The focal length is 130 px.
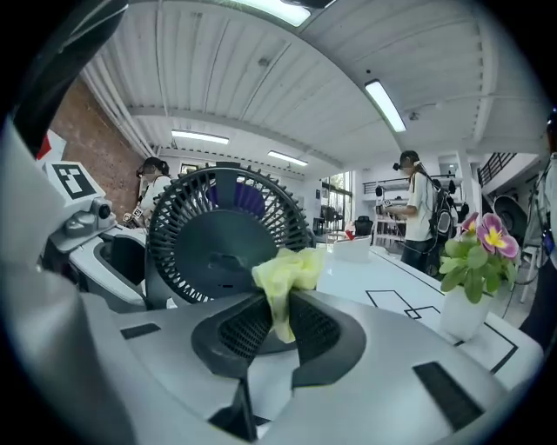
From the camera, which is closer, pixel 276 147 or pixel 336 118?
pixel 336 118

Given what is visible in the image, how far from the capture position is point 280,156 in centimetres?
299.4

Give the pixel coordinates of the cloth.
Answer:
(290, 271)

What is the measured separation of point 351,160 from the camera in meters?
3.44

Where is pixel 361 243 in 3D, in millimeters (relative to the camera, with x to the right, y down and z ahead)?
(252, 61, 372)

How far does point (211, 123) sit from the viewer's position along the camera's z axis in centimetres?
195.6

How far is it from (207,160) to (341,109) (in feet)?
12.32

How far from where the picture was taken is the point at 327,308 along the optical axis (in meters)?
0.07

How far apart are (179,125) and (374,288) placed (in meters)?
3.76

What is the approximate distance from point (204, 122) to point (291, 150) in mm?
2149

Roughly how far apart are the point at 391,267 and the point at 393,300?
0.22 m

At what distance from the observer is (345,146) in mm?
2770

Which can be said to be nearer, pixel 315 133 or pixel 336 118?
pixel 336 118

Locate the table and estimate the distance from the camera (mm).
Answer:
(392, 282), 242 mm

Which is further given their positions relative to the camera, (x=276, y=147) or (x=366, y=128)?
(x=276, y=147)

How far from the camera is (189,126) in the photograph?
2107mm

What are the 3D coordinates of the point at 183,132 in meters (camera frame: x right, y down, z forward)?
(-1.842, -1.734, 1.818)

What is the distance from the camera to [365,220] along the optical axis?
3.27m

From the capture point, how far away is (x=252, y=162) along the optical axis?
413.0cm
